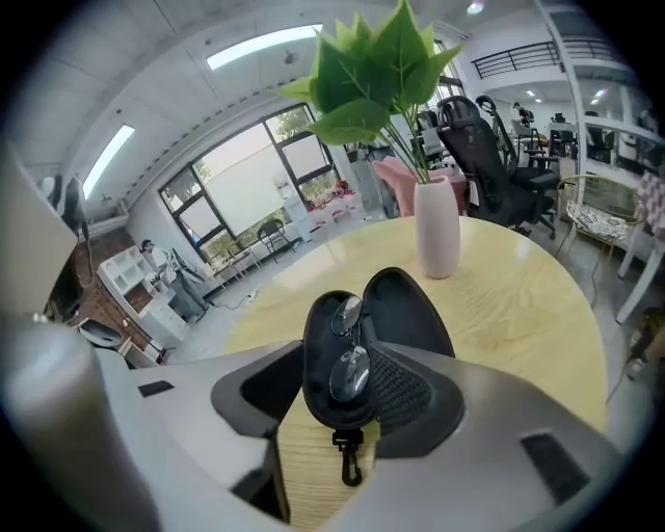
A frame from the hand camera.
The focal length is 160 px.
### Work out how far the spot at pixel (258,189) is from the camera's viewpoint.
Options: 2 feet | 9 feet | 5 feet
9 feet

### Work out how far the spot at pixel (239,280) is from the camera's viewpoint.
Options: 9 feet | 4 feet | 6 feet
9 feet

### Work out how far the spot at pixel (215,322) is from the camera's viewpoint.
Options: 7 feet | 1 foot | 2 feet | 3 feet
7 feet

